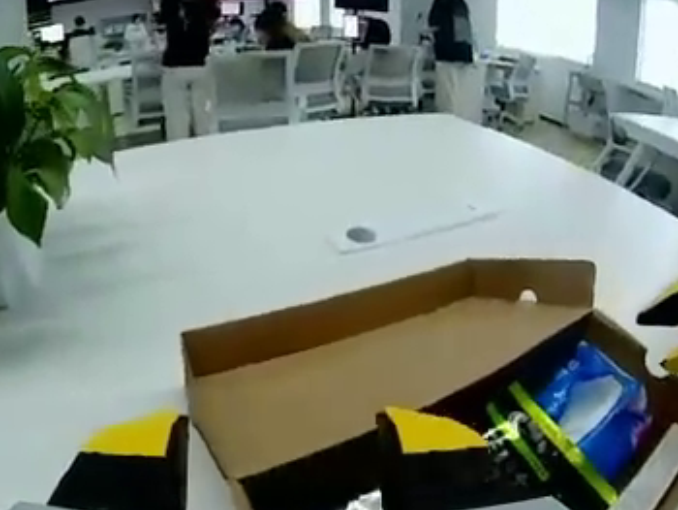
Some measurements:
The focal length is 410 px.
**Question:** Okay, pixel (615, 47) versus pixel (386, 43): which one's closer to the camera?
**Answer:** I'd say pixel (386, 43).

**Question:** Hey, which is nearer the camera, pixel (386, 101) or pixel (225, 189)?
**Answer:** Should be pixel (225, 189).

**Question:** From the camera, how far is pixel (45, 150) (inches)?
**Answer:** Roughly 13.5 inches.

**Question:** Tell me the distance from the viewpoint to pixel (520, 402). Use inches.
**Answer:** 9.5 inches from the camera.

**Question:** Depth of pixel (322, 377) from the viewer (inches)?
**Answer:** Roughly 11.0 inches from the viewpoint.

